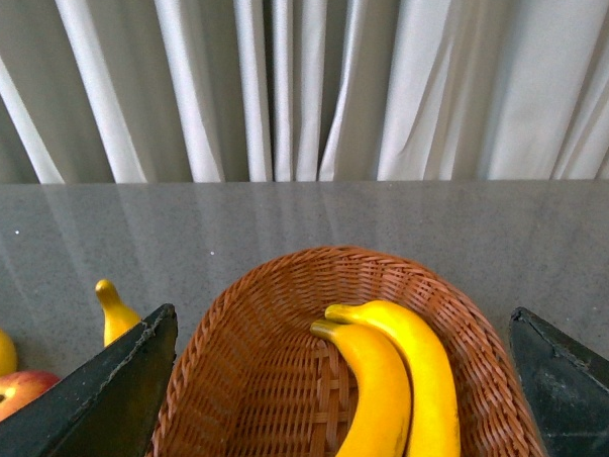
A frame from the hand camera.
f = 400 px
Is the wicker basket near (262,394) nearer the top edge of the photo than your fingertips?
No.

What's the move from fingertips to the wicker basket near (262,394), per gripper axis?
It's 1.9 inches left, 8.5 inches down and 5.6 inches forward.

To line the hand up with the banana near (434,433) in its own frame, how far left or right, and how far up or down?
The sideways and vertical offset from the gripper's axis to the banana near (434,433) is 2.9 inches right and 6.9 inches down.

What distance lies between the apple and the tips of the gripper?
The gap is 11.6 inches.

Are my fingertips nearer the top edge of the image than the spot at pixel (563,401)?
Yes.

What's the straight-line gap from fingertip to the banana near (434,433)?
The fingertips are 8.1 inches from the banana near (434,433).

